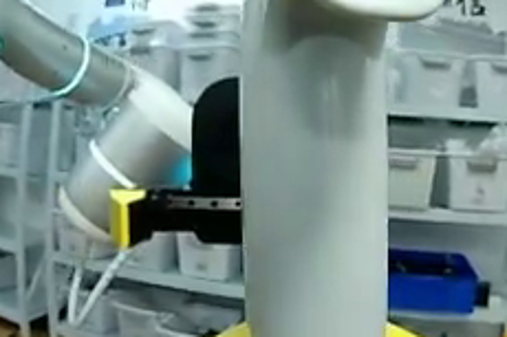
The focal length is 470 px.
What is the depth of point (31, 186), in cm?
254.0
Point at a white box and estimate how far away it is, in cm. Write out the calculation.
Location: (411, 166)
Edge pixels: (413, 150), (413, 208)
Size in pixels = 208 - 150 = 58 px
Physical size ≈ 22.9 cm
Distance from the camera = focal length × physical size / size in pixels = 470 × 22.9 / 58 = 185.6 cm
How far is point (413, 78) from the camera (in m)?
1.907
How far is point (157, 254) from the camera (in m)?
2.062
